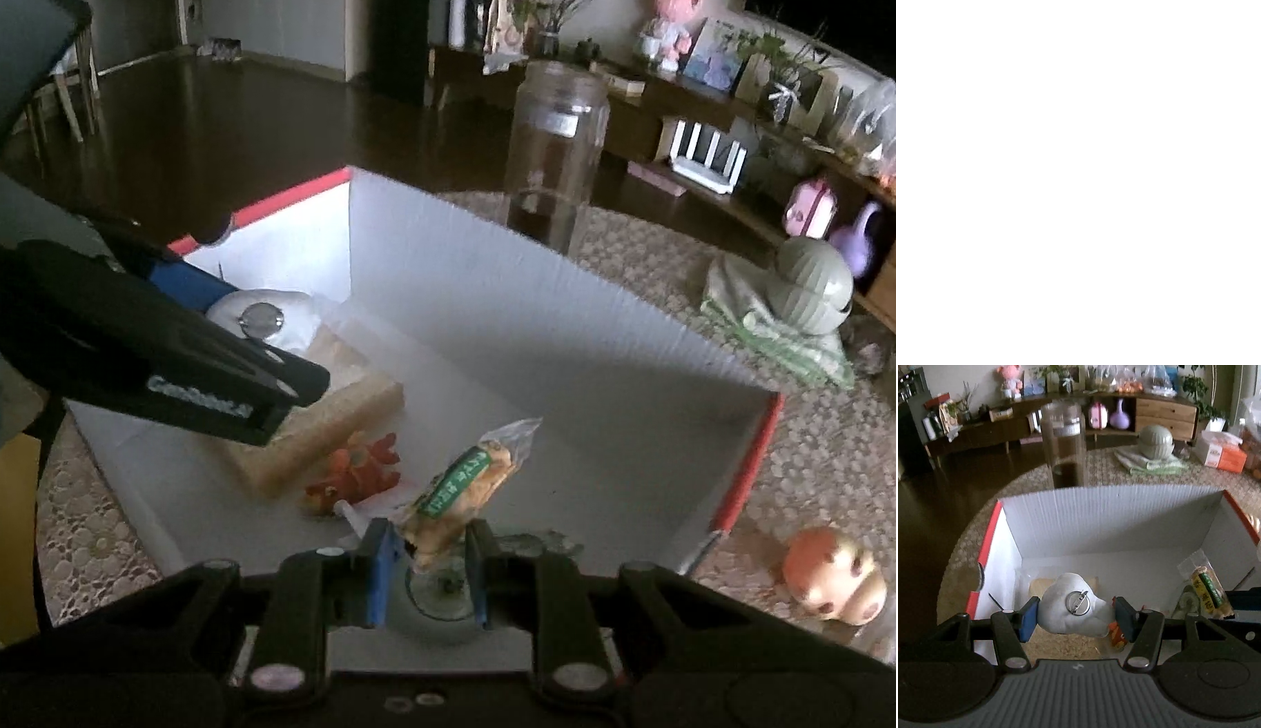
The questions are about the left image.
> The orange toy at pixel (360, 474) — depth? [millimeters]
252
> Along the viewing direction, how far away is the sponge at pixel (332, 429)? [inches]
10.5
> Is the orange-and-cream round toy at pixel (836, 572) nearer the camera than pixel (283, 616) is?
No.
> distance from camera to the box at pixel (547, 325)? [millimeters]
269
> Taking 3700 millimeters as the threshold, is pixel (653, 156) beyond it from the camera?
No.
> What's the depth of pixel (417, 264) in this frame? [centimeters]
31.3
